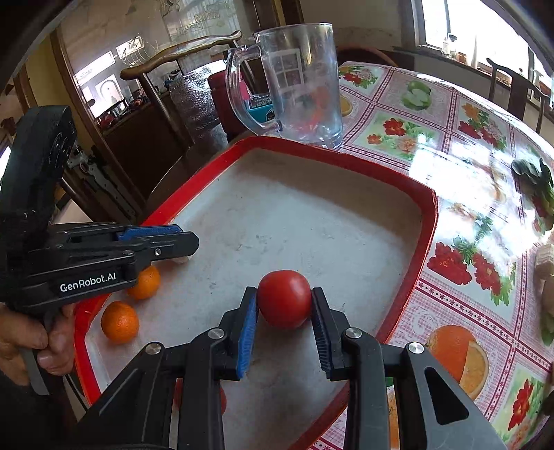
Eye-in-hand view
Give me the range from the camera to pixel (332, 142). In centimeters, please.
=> ~22.4 centimeters.
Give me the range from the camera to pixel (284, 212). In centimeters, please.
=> ~18.1 centimeters.
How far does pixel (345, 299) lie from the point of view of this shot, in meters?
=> ~0.129 meters.
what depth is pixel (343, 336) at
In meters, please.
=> ~0.077 meters.
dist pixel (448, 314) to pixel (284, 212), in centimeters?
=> ~15.4 centimeters.
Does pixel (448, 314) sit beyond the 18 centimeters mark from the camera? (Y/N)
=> N.
